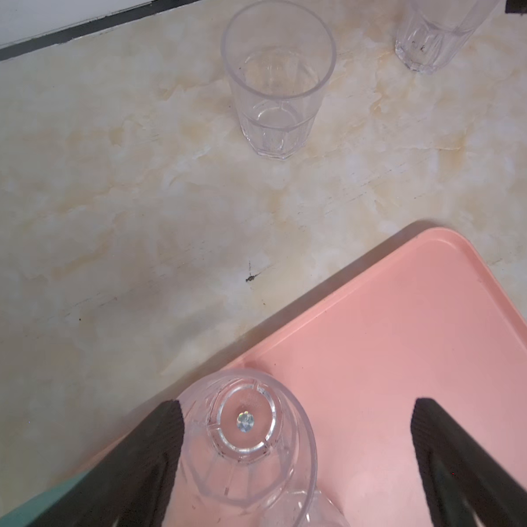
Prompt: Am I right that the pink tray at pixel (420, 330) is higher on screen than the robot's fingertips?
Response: Yes.

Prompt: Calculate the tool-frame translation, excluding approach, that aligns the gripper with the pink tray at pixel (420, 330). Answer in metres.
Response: You'd move 0.11 m right and 0.09 m down.

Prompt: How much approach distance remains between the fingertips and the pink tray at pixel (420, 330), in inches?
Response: It's 6 in.

